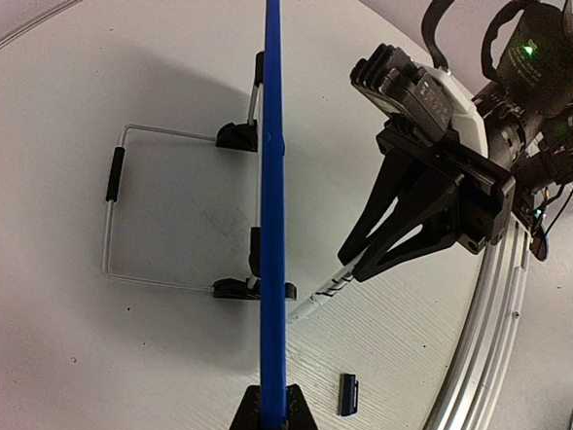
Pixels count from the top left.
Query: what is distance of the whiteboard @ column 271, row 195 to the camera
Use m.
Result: 0.084 metres
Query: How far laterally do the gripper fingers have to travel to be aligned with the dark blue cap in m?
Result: 0.068 metres right
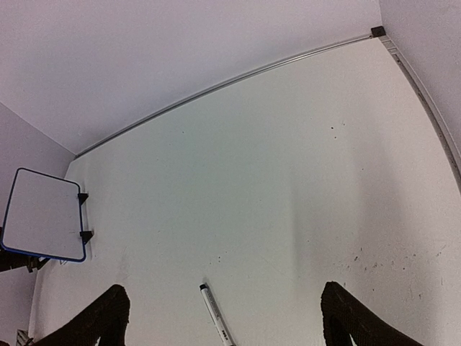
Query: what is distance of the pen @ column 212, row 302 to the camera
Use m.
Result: 0.322 metres
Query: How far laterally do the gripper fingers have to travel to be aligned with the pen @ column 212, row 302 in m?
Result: 0.020 metres left
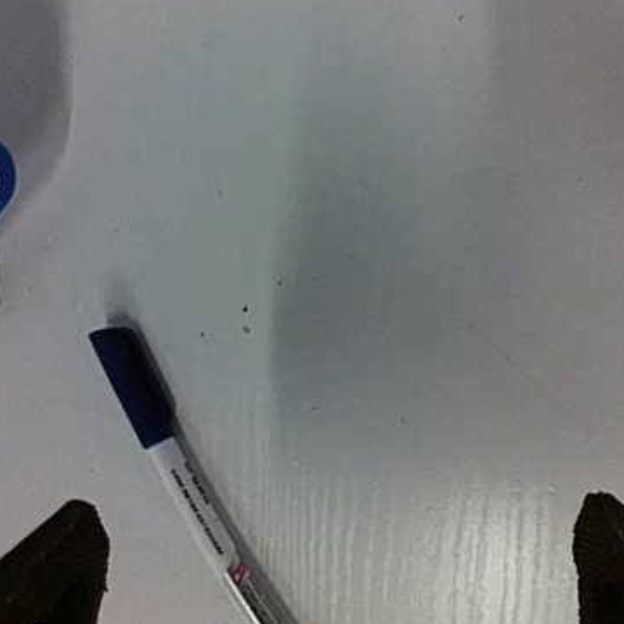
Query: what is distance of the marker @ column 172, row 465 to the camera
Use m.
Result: 0.179 metres
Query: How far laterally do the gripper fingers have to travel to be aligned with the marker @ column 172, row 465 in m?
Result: 0.057 metres left
